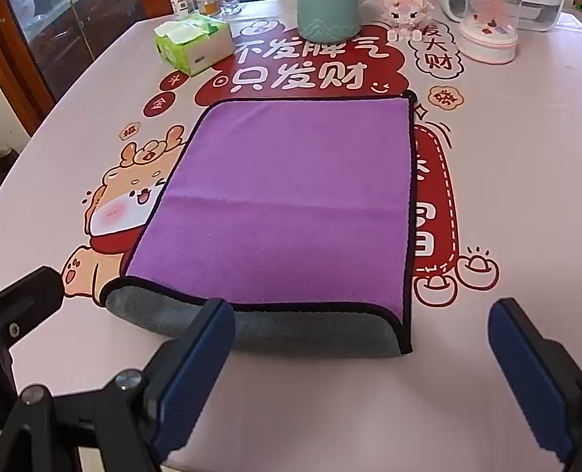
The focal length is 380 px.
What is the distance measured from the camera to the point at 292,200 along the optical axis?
0.40m

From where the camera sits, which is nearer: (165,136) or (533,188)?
(533,188)

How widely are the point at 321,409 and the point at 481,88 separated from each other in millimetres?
471

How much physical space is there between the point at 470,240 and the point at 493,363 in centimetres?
12.5

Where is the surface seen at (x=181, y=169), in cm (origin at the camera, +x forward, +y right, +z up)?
(45.3, -14.0, 8.0)

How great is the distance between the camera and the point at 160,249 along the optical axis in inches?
15.36

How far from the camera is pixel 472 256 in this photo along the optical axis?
1.069ft

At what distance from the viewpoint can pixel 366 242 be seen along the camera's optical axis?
353mm

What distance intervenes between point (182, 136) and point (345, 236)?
28.4 centimetres

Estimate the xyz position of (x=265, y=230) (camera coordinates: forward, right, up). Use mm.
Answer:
(381, -26, 5)

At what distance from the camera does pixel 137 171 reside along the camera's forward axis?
1.559 feet

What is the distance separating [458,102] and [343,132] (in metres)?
0.17

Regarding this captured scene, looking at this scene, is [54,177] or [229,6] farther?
[229,6]

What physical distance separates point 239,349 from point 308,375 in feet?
0.21

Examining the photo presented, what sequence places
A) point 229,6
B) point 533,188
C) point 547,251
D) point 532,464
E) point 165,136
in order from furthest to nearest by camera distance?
1. point 229,6
2. point 165,136
3. point 533,188
4. point 547,251
5. point 532,464

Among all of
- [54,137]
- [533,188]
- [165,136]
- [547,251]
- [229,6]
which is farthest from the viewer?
[229,6]

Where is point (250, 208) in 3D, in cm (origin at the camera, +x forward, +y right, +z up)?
(39.9, -4.3, 2.8)

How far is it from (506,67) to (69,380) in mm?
740

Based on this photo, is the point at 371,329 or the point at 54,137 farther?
the point at 54,137

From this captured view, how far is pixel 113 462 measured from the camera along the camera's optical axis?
0.202 feet

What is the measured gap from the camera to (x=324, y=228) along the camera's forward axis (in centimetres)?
36.9

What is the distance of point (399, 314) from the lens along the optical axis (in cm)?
30.7

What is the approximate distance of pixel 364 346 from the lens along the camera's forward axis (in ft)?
0.92
